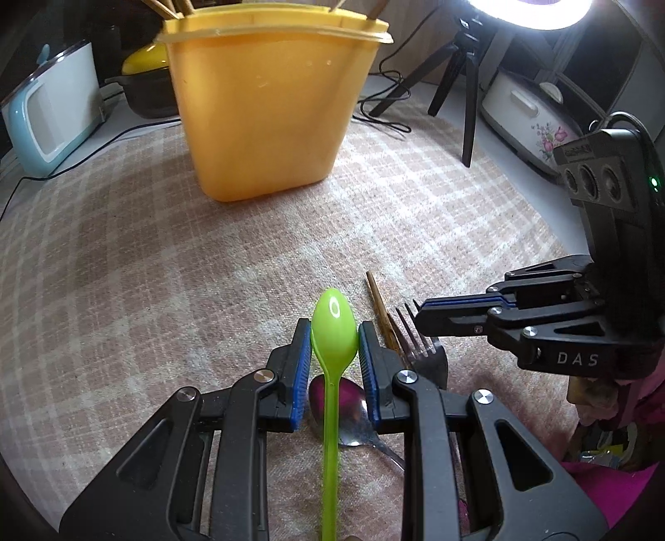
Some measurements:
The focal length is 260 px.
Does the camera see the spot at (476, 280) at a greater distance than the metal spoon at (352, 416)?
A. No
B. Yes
B

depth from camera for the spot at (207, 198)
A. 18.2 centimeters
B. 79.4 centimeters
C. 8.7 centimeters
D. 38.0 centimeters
A

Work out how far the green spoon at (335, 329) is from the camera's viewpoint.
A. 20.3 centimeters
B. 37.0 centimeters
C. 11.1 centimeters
C

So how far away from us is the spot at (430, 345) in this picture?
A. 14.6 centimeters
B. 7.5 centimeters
A

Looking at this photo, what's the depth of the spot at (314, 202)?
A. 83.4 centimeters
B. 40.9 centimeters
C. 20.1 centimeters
C

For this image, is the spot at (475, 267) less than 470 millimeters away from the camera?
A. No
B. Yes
B

